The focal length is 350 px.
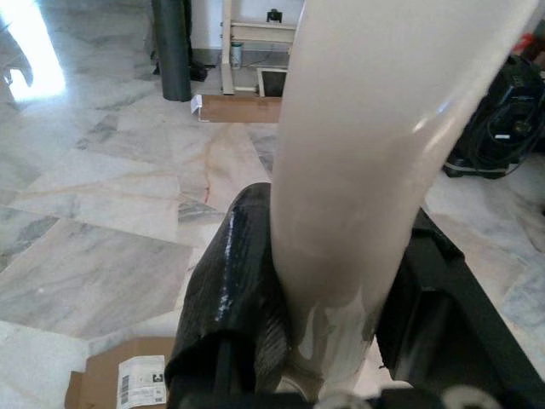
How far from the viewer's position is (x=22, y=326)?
30.39 inches

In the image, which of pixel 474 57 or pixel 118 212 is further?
pixel 118 212

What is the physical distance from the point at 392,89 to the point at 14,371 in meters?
0.919

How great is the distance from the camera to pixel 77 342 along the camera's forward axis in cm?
75.9

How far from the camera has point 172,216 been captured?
104.8 cm

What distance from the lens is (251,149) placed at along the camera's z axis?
4.439 feet

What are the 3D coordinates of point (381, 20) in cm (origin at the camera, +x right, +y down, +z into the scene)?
(2.2, -3.6, 6.9)

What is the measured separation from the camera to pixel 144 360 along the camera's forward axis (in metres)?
0.699

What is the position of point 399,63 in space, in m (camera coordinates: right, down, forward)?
(0.027, -0.028, 0.072)

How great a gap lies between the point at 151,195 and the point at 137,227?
13.9cm

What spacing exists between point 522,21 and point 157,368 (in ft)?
2.574

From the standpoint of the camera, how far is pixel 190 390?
77mm

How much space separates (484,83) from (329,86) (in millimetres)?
35

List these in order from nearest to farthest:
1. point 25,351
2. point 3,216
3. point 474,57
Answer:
1. point 474,57
2. point 25,351
3. point 3,216

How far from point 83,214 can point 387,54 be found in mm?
1113

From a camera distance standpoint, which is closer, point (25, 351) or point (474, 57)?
point (474, 57)

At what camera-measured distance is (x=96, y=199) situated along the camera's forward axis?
1064mm

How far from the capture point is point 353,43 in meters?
0.074

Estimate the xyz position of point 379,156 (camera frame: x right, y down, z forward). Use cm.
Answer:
(2.6, -1.0, 8.3)

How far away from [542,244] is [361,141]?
140.8 centimetres

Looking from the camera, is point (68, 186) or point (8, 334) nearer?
point (8, 334)

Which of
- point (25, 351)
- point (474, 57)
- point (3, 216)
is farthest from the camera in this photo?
point (3, 216)

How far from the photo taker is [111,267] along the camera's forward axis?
89.8cm
